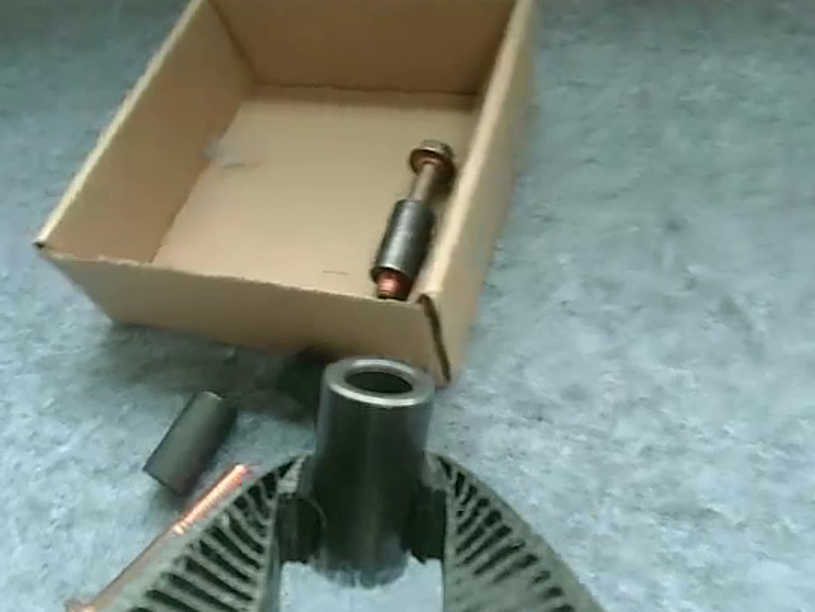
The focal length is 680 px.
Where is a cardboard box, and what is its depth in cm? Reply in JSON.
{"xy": [224, 213], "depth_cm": 30.4}
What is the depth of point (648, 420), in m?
0.22
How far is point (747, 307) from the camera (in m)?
0.23
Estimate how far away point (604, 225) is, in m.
0.27
